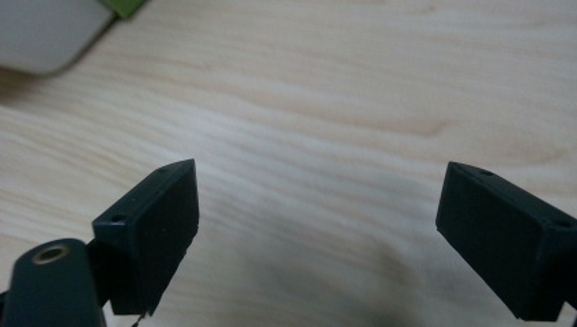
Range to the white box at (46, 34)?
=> 166 mm.
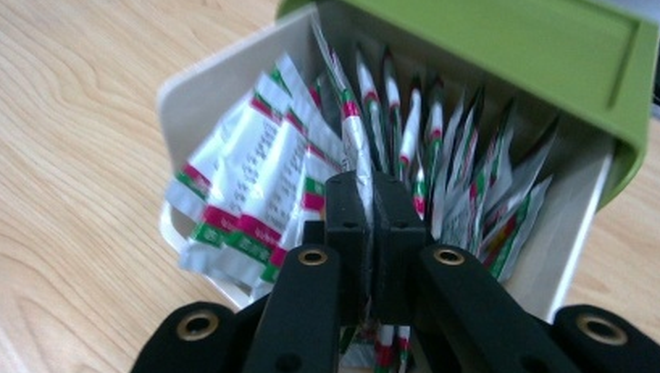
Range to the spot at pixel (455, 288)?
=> 63 mm.
